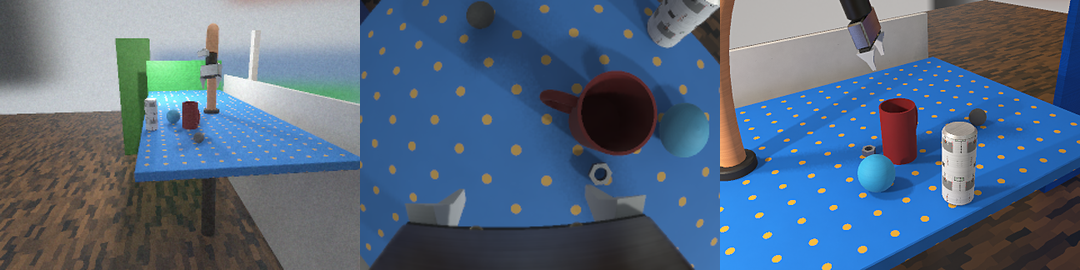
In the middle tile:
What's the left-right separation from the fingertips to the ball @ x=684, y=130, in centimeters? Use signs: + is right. 17.6
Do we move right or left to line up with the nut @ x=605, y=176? right
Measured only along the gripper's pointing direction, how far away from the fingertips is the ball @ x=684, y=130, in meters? 0.093
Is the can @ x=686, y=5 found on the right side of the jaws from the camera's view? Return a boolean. True
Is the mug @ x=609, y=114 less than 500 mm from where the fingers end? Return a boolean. True
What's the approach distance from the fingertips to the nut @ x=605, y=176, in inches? 5.6
